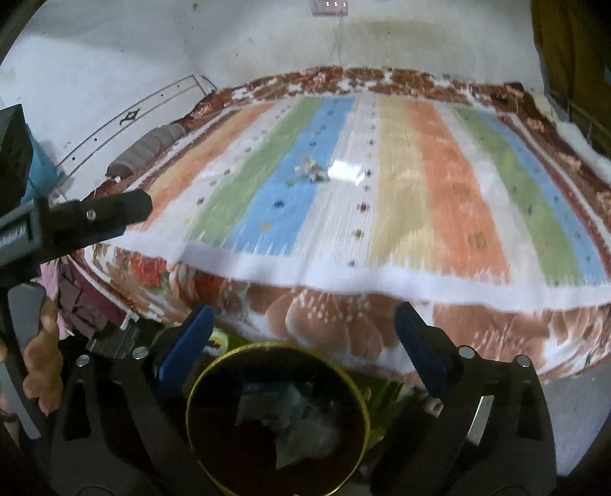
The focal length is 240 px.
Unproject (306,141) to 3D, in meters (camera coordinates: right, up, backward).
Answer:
(0.008, 0.256, -0.567)

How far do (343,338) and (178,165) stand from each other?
0.691 meters

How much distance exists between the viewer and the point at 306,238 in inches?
13.18

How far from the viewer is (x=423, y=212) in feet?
1.078

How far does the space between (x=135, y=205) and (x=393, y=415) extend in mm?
586

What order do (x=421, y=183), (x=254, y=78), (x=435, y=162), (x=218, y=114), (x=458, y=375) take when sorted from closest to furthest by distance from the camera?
(x=458, y=375)
(x=421, y=183)
(x=435, y=162)
(x=218, y=114)
(x=254, y=78)

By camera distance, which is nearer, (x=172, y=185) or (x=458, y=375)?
(x=458, y=375)

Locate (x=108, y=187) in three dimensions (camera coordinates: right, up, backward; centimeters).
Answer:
(-77.0, 21.4, -67.2)

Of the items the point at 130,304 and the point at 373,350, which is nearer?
the point at 373,350

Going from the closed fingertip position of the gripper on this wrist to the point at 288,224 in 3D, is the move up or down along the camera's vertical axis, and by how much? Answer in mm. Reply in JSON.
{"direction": "up", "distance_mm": 62}

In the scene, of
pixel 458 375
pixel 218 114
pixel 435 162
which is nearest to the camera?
pixel 458 375

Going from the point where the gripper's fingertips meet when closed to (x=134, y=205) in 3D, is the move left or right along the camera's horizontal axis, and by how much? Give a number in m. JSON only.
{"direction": "left", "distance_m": 0.095}

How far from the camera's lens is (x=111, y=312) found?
0.600 metres

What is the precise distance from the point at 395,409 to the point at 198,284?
490mm

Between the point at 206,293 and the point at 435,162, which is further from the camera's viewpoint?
the point at 435,162

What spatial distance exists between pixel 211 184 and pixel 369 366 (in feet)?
1.603

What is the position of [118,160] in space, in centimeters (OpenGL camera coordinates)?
(-80.4, 35.2, -74.1)

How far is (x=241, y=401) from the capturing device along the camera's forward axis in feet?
1.083

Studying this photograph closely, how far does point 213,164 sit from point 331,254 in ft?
1.490

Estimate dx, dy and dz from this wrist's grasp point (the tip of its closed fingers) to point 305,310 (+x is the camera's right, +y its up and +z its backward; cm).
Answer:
(0.2, -4.7, -14.4)

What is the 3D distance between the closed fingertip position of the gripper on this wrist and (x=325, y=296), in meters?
0.147

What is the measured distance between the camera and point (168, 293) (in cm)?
36.4

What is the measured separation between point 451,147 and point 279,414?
702mm

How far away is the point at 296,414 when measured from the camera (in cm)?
34.4

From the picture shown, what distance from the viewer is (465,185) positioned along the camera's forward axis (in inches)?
14.36

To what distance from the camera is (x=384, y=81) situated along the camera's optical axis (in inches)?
34.08

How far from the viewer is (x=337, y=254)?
12.01 inches
